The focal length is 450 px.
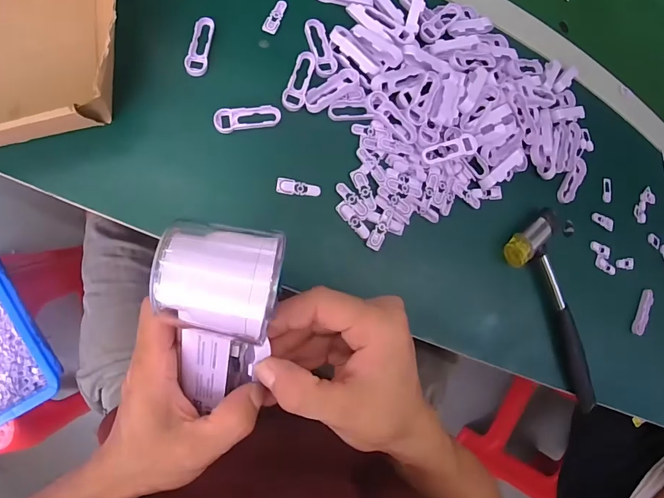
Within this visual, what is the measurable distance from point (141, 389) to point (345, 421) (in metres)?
0.11

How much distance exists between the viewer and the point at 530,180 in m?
0.39

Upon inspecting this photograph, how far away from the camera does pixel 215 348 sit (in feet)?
0.77

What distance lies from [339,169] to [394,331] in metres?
0.16

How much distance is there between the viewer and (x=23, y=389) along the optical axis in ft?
1.67

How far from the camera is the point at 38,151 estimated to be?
1.013ft

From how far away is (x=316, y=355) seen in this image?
0.928 feet

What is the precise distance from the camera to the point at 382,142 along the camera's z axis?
1.167ft

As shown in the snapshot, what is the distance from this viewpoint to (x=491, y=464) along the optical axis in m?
1.00

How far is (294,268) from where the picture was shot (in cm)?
35.5

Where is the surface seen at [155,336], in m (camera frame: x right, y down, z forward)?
(-0.096, 0.050, 0.233)

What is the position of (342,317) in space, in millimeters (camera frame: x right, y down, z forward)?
(7, 37, 246)

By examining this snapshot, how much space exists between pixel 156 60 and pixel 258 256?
0.734ft

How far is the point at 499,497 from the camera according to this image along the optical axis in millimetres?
353

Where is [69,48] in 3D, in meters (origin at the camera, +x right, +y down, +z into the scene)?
(-0.209, -0.171, 0.299)
